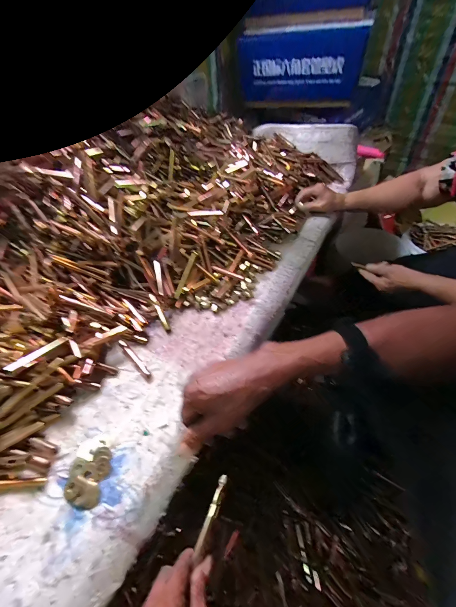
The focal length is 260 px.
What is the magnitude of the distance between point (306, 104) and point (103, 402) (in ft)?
3.742

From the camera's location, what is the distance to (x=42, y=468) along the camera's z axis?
1.087ft

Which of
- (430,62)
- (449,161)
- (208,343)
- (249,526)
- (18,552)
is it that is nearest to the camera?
(18,552)

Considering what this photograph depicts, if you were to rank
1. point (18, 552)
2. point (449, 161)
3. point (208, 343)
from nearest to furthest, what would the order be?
1. point (18, 552)
2. point (208, 343)
3. point (449, 161)

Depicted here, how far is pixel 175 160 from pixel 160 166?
0.165ft

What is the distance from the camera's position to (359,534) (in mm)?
590

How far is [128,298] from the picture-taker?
1.658 feet

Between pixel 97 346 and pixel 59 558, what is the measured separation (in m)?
0.250

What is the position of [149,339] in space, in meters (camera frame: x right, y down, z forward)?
(-0.140, 0.064, 0.467)

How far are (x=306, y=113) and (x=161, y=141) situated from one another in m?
0.665

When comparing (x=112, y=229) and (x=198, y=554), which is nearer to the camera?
(x=198, y=554)

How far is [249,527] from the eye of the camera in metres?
0.506

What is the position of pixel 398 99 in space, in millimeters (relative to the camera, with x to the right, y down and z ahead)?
(838, -1004, 1290)

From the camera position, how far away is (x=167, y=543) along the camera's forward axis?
22.77 inches

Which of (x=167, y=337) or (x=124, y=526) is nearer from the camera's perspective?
(x=124, y=526)

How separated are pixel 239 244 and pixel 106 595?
538mm

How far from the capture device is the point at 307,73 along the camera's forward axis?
0.841 meters

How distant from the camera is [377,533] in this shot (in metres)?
0.587

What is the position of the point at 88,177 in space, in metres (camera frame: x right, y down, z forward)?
(-0.272, -0.246, 0.511)

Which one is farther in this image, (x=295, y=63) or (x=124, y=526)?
(x=295, y=63)

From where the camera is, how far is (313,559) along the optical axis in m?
0.528

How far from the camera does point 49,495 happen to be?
1.033 ft

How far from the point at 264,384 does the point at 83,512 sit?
0.259m
